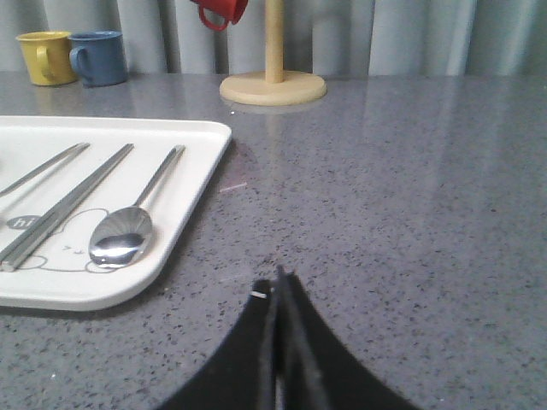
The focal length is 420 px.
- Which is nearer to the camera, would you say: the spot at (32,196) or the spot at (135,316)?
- In the comparison between the spot at (32,196) and the spot at (135,316), the closer to the camera is the spot at (135,316).
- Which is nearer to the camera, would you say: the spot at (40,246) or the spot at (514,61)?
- In the comparison between the spot at (40,246) and the spot at (514,61), the closer to the camera is the spot at (40,246).
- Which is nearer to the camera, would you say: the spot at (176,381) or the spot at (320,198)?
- In the comparison between the spot at (176,381) and the spot at (320,198), the closer to the camera is the spot at (176,381).
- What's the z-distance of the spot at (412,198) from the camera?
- The depth of the spot at (412,198) is 0.317 m.
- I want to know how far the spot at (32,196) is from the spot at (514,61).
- The 3D distance between the spot at (32,196) and the spot at (514,61) comes to 0.658 m.
